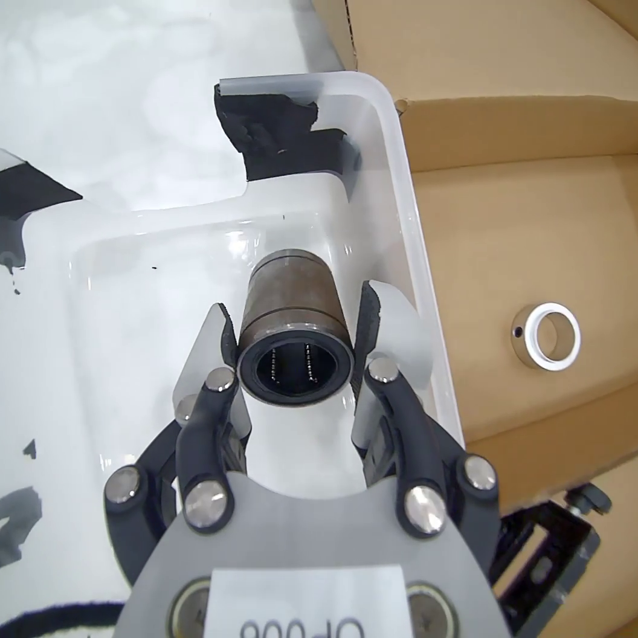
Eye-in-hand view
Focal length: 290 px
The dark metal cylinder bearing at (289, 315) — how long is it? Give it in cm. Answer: 7.3cm
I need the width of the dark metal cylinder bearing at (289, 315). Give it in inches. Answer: 1.6in
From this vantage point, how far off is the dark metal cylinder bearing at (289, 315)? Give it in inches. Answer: 4.3in
